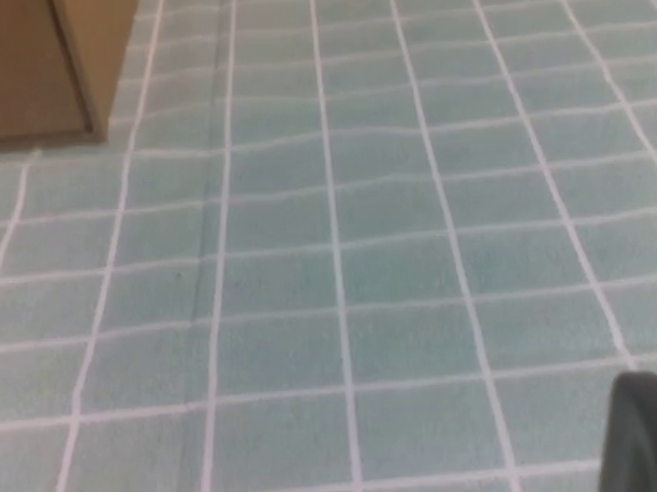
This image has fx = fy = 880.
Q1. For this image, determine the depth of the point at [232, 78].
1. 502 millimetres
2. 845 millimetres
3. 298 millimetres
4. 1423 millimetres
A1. 1. 502 millimetres

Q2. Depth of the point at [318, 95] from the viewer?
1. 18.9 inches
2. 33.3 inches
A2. 1. 18.9 inches

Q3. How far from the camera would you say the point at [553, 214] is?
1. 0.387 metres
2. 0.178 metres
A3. 1. 0.387 metres

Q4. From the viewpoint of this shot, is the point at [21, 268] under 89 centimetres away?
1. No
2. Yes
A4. 2. Yes

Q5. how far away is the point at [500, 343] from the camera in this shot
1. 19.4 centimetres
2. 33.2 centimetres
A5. 2. 33.2 centimetres

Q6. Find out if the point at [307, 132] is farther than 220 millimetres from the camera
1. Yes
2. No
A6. 1. Yes

